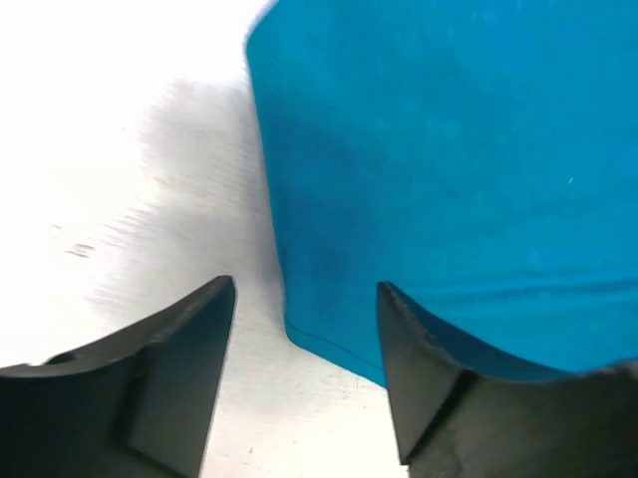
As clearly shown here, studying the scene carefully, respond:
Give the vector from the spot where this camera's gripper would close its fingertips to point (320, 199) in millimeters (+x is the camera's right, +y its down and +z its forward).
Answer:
(7, -37, 30)

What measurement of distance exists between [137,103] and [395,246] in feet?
0.428

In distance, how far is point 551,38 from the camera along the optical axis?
0.180 metres

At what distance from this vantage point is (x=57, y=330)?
6.69 inches

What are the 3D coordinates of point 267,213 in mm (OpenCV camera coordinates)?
(-22, -13, 176)

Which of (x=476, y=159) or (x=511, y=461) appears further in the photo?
(x=476, y=159)

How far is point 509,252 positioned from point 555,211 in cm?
3.4

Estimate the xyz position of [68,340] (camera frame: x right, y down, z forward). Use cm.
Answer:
(-11.1, 4.3, 17.3)

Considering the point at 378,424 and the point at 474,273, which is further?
the point at 378,424

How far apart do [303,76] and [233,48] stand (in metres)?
0.029

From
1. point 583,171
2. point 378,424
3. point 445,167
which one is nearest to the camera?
point 445,167

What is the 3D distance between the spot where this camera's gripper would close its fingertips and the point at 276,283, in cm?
4.2

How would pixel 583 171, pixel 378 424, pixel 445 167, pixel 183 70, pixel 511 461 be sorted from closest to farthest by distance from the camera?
pixel 511 461
pixel 183 70
pixel 445 167
pixel 583 171
pixel 378 424

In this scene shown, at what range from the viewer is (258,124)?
162 millimetres

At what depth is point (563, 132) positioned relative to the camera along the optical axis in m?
0.198

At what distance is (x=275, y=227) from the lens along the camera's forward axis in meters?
0.179

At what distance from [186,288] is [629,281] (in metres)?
0.269

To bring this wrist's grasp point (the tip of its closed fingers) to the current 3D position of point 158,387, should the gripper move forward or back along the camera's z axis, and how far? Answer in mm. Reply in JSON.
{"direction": "back", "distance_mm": 67}

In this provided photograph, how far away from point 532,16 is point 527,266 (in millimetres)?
128

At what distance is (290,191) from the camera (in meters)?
0.175

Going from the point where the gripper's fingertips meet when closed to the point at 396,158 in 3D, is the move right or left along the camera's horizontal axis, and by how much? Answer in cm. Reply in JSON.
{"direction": "right", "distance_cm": 4.2}

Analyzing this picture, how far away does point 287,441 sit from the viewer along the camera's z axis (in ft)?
0.745

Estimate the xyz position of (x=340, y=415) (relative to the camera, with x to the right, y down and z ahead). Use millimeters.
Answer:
(14, 102, 230)

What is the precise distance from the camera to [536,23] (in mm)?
175

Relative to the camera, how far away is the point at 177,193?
6.41 inches

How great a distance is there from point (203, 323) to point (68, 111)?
0.319 ft

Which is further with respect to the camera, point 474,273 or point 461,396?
point 474,273
